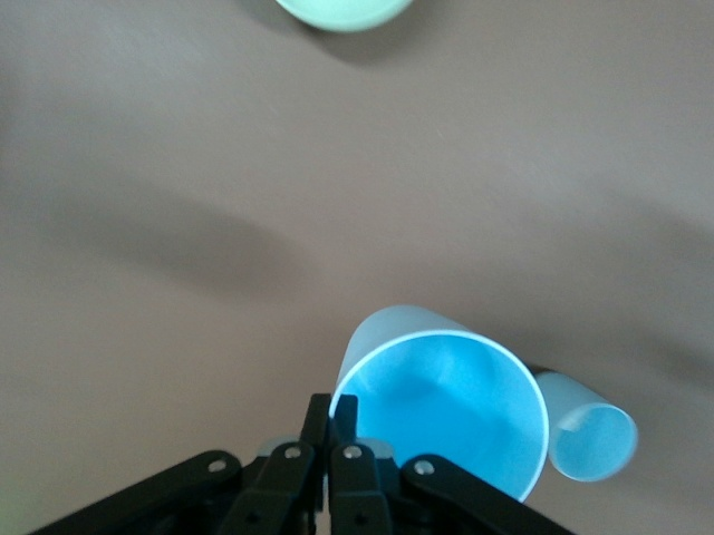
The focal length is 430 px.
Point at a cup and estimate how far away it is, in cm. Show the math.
Pixel: (578, 407)
Edge pixels: (583, 385), (599, 479)
Size in pixels = sqrt((599 - 583)^2 + (479 - 385)^2) = 95 px
Physical size ≈ 8.8 cm
Distance = focal length * physical size / size in pixels = 430 * 8.8 / 95 = 39.8 cm
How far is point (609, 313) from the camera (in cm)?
43.4
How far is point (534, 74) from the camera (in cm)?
37.3
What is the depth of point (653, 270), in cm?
42.6
